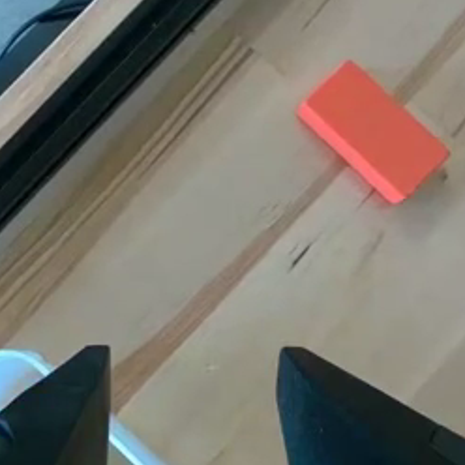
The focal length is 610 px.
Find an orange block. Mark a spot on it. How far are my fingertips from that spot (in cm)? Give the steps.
Where the fingertips would meet: at (204, 377), depth ~ 11.0 cm
Orange block: at (351, 113), depth ~ 26.2 cm
Forward = object depth - fingertip depth = 26.2 - 11.0 = 15.2 cm
Right of the fingertips ~ 7.8 cm
Down from the fingertips ~ -8.8 cm
Total distance = sqrt(forward**2 + right**2 + down**2) = sqrt(15.2**2 + 7.8**2 + (-8.8)**2) = 19.2 cm
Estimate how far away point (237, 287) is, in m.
0.273
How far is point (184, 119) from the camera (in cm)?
28.1
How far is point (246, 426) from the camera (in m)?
0.266
